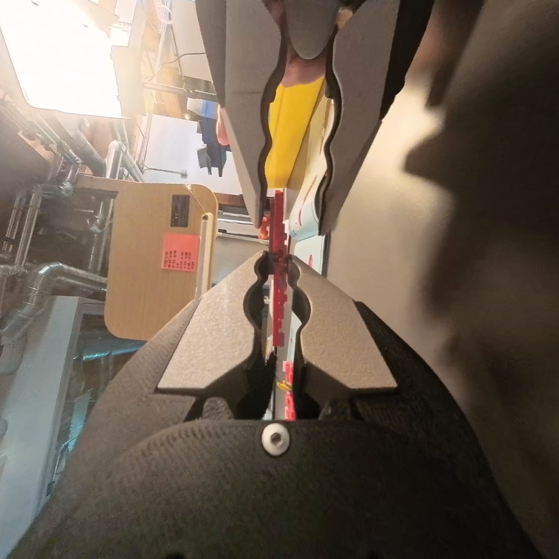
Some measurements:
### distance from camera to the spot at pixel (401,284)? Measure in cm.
13.1 centimeters

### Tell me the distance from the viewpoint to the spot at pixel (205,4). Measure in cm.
9.9 centimeters

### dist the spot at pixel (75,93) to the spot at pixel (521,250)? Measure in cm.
100.3 centimeters

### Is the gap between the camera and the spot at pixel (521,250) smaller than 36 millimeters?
no

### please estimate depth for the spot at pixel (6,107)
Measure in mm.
2047 millimeters

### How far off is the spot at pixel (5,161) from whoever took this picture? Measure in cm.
221.1 centimeters

